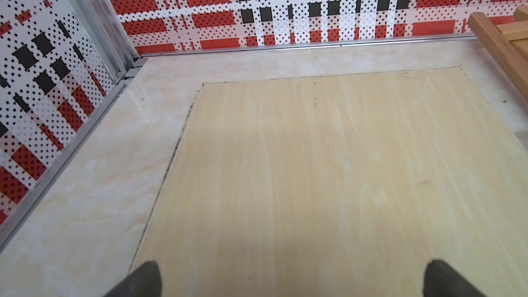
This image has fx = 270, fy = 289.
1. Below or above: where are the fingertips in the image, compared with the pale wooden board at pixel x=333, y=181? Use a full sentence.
The fingertips appear below the pale wooden board at pixel x=333, y=181 in the image.
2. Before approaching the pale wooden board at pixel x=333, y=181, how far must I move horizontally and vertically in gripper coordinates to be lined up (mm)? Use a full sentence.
The alignment correction needed for the pale wooden board at pixel x=333, y=181 in the gripper's own frame is 35 millimeters right and 51 millimeters down.
